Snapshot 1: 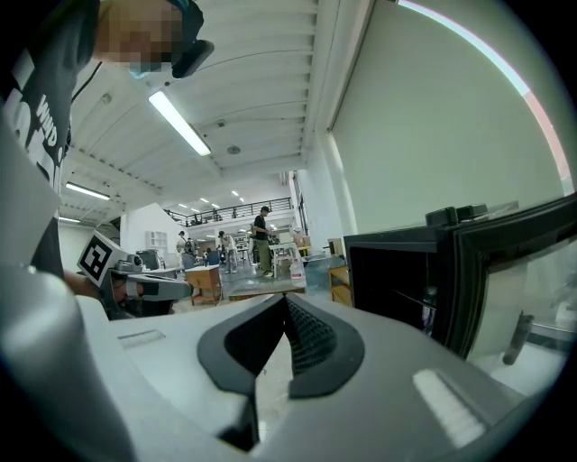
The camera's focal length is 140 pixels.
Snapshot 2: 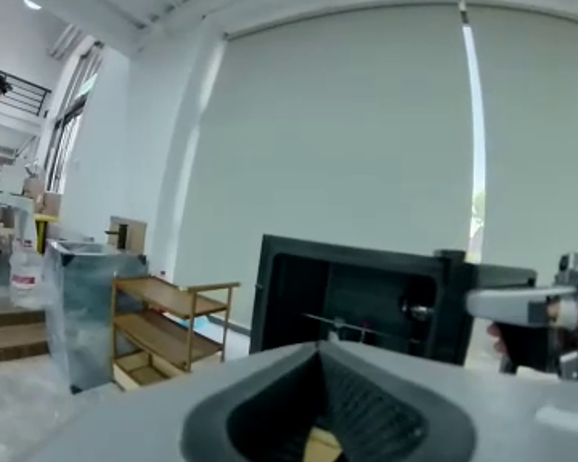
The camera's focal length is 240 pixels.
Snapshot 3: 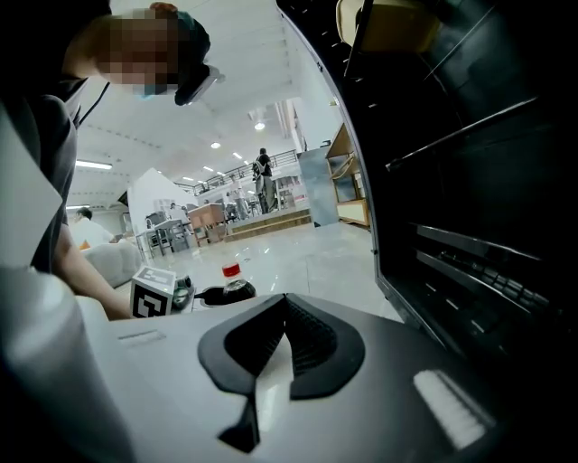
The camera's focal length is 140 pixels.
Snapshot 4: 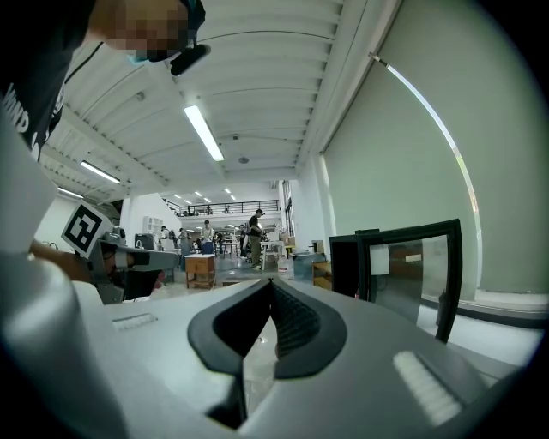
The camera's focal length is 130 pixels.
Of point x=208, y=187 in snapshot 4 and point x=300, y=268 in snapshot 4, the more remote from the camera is point x=208, y=187 in snapshot 4.
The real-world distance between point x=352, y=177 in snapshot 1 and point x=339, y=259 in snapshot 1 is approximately 3.2 ft.
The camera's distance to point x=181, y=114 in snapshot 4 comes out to 4.4 ft.
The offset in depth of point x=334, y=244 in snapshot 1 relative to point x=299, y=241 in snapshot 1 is -7.8 ft.
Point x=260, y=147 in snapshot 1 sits 7.5 ft from the camera.
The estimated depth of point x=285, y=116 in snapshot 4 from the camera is 5.5 ft.
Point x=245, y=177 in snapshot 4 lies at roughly 10.5 ft from the camera.
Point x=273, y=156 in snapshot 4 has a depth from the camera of 8.9 ft.
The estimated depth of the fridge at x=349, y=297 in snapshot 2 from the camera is 2.3 ft.
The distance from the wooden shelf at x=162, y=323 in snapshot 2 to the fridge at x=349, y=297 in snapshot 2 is 3.7 ft.
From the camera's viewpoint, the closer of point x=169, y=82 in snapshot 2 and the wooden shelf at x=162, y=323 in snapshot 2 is the wooden shelf at x=162, y=323 in snapshot 2.
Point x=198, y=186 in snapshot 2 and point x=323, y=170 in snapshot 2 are 2.9 ft apart.
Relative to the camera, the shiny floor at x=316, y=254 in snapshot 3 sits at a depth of 2.0 ft.
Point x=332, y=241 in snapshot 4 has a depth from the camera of 2.5 ft.
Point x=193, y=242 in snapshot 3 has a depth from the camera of 9.6 ft.
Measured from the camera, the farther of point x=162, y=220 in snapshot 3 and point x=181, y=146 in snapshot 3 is point x=162, y=220 in snapshot 3.
